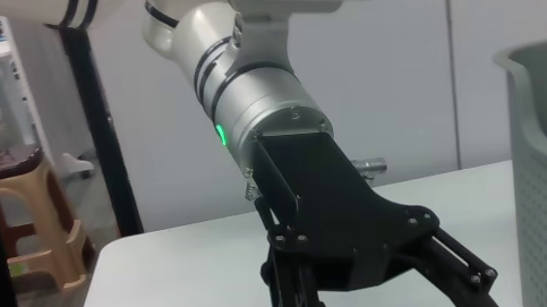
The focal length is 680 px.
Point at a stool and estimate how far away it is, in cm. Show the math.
Pixel: (18, 171)
Edge pixels: (23, 147), (58, 286)
Size in the image = sqrt((58 - 23)^2 + (286 - 147)^2) = 143 px
Real size: about 46.9 cm
Depth = focal length * real size / size in the image = 680 * 46.9 / 143 = 223.0 cm
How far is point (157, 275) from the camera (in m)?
0.667
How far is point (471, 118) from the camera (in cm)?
79.7
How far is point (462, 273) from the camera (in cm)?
36.3
